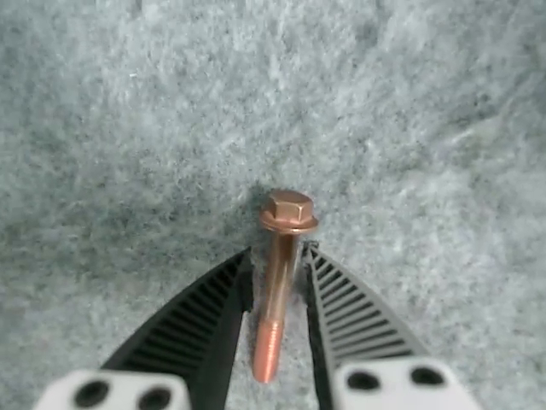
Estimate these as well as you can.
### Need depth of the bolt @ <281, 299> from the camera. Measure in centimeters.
The bolt @ <281, 299> sits about 13.1 cm away.

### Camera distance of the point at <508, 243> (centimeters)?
Somewhere near 12.7 cm.

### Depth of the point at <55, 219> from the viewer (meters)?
Around 0.149 m.

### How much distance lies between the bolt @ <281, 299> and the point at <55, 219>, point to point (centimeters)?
It comes to 9.3 cm.

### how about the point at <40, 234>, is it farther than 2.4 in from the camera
yes

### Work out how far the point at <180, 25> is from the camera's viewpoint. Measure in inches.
Depth: 5.0 in.

